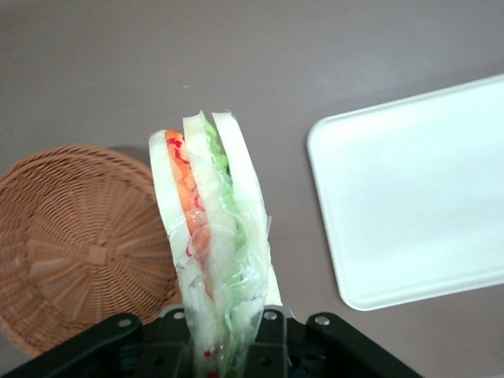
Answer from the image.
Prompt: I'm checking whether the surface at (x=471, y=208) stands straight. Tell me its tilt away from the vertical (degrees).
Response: 90°

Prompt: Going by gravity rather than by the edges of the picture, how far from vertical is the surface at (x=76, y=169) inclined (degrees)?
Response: 28°

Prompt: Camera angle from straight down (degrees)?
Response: 6°

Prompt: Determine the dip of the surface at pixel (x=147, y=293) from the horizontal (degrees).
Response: 5°

